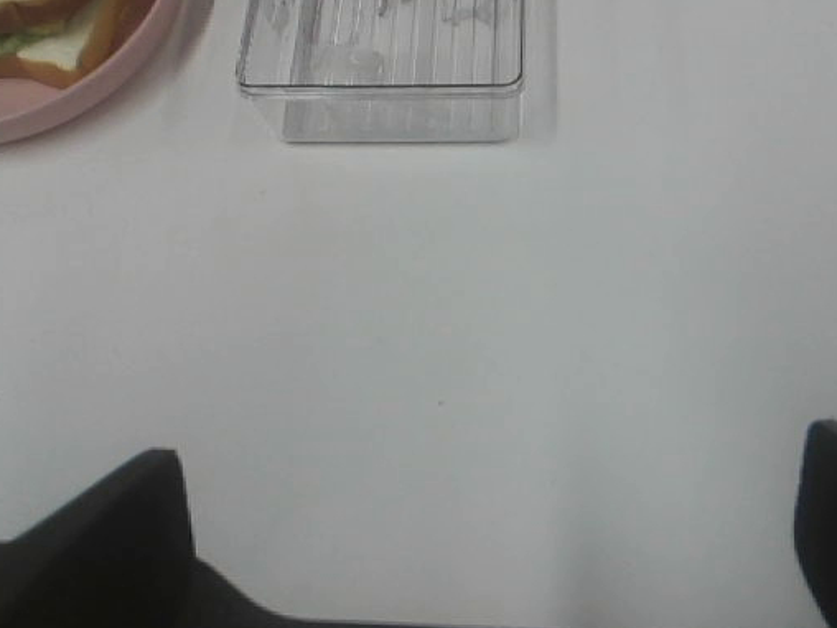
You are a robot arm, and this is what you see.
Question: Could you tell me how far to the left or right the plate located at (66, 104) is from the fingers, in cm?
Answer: 19.6 centimetres left.

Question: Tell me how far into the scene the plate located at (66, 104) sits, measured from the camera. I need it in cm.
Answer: It's 41.0 centimetres away.

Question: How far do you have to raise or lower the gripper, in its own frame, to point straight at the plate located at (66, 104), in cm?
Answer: Nudge it 0.6 centimetres up.

